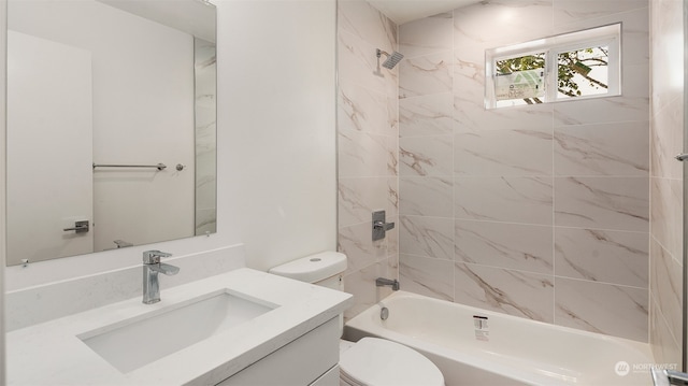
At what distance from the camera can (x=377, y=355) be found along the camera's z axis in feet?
5.44

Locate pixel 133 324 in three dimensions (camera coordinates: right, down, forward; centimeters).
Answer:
(-58, 36, 94)

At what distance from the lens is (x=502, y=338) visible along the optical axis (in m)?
2.17

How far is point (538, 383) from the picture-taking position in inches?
58.0

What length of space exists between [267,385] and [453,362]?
1195mm

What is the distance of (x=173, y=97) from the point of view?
1182mm

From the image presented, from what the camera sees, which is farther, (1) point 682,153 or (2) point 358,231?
(2) point 358,231

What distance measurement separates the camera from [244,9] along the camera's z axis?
4.69ft

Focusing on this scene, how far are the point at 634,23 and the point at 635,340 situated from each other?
1.73m

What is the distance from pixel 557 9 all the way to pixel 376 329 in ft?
7.20

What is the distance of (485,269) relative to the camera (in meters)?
2.30

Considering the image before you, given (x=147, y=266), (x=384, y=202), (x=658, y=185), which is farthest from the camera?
(x=384, y=202)

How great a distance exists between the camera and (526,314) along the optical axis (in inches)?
85.6

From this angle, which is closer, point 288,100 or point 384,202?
point 288,100

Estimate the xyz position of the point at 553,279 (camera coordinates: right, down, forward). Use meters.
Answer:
(1.29, 0.53, 2.09)

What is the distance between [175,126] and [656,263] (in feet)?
7.31

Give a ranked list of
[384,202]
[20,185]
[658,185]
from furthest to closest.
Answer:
[384,202] → [658,185] → [20,185]

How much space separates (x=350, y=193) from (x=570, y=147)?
1336 mm

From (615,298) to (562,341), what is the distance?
382 mm

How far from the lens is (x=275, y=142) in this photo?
1592 mm

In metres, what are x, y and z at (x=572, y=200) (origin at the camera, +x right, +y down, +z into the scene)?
(1.36, 0.04, 2.02)

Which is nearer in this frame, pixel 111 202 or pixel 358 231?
pixel 111 202

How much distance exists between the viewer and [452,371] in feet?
5.51
